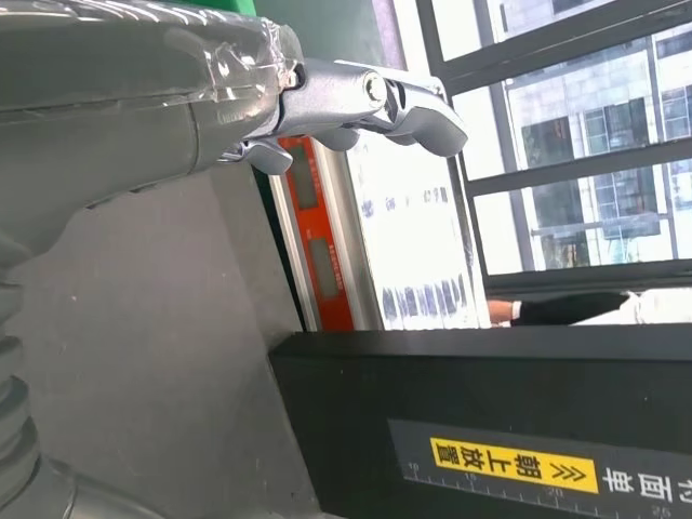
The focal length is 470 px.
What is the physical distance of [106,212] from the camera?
26.4cm

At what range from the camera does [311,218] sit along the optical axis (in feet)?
1.332

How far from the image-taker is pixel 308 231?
0.408m

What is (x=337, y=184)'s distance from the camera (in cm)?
39.0

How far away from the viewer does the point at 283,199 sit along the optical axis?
1.313 ft

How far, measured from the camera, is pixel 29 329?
219 mm
